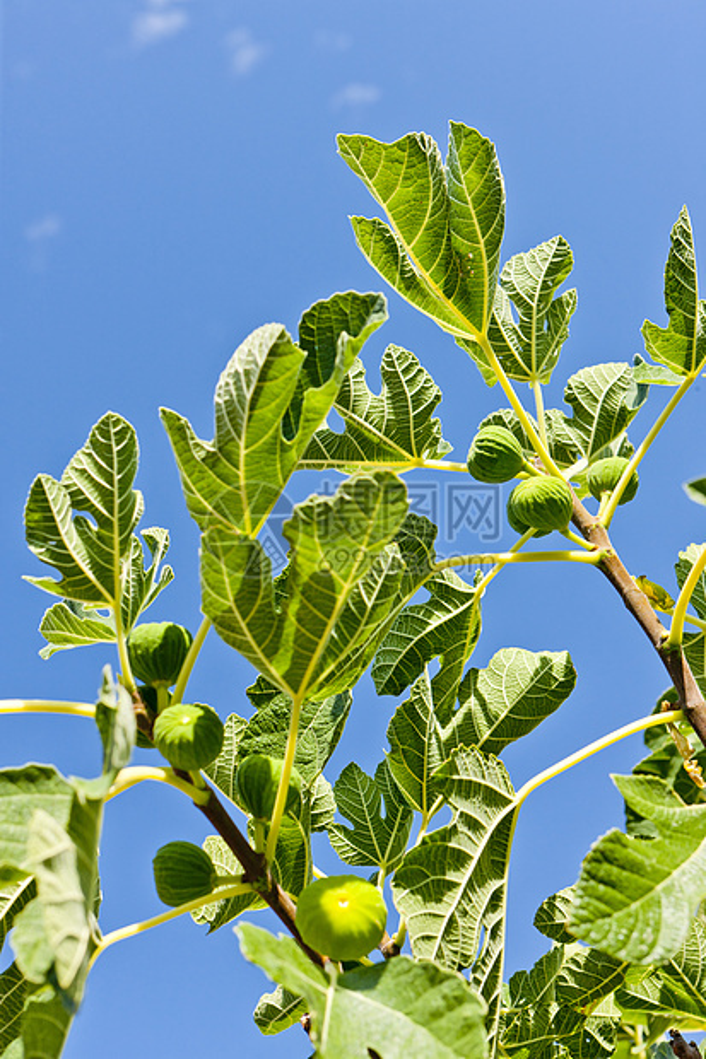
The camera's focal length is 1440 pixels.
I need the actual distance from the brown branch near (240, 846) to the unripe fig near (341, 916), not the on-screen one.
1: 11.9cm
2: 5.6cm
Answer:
2
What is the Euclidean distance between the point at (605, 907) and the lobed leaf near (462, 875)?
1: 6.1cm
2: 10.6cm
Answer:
2
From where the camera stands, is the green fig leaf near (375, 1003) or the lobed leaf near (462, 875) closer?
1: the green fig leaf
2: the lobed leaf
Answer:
1
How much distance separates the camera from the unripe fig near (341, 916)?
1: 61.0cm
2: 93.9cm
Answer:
1
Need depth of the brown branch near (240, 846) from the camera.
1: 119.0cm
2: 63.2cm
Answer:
2
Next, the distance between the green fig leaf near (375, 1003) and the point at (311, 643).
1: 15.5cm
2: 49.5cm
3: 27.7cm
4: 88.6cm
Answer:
1
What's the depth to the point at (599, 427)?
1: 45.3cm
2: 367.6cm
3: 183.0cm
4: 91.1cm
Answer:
4
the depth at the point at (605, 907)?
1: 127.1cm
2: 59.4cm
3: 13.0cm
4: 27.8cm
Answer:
2
